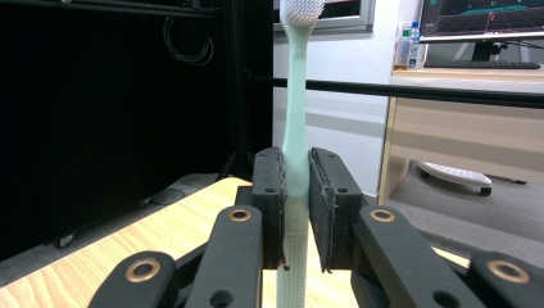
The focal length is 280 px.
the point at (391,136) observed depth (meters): 1.42
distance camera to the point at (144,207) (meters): 1.63
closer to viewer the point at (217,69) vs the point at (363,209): point at (363,209)
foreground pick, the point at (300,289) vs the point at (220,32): point at (300,289)
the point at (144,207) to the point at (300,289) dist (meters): 1.71
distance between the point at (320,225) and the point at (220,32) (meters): 1.58
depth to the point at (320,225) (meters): 0.09
